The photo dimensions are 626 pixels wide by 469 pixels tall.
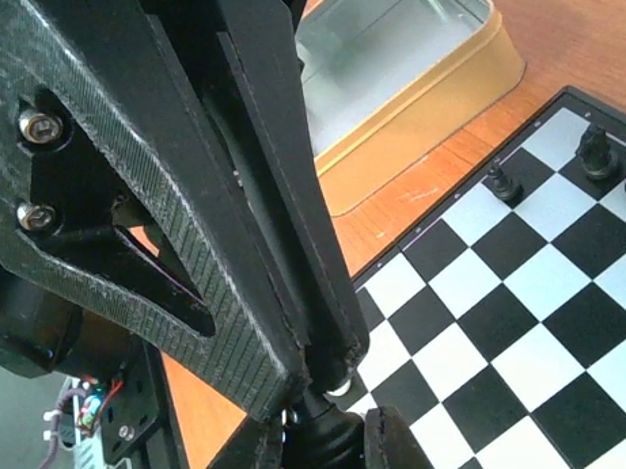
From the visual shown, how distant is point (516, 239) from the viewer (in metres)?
0.290

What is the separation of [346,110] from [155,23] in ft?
1.285

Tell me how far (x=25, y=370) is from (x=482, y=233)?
1.196 feet

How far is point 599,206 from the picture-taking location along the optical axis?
0.269 meters

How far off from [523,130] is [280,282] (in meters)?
0.285

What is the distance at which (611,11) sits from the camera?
0.346 meters

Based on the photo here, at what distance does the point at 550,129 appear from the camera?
312 mm

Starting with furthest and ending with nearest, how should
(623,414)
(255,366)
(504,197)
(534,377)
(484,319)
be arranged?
(504,197) > (484,319) > (534,377) > (623,414) > (255,366)

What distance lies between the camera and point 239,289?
3.01 inches

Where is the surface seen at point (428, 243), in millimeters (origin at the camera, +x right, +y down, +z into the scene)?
(71, 6, 327)

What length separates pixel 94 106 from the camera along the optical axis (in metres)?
0.080

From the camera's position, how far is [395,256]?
337 mm

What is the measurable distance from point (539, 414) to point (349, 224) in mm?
201

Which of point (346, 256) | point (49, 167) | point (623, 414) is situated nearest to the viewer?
point (49, 167)

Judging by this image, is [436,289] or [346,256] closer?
[436,289]

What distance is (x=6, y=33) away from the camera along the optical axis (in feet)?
0.275

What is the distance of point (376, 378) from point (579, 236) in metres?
0.133

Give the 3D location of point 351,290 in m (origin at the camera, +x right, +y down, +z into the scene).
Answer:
(0.006, 0.009, 0.088)

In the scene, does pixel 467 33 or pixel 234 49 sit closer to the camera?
pixel 234 49

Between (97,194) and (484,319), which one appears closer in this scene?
(97,194)

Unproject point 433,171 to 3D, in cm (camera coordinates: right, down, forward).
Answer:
(8.5, -4.4, 37.5)

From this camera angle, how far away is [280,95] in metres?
0.099

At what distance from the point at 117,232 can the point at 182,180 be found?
0.046m
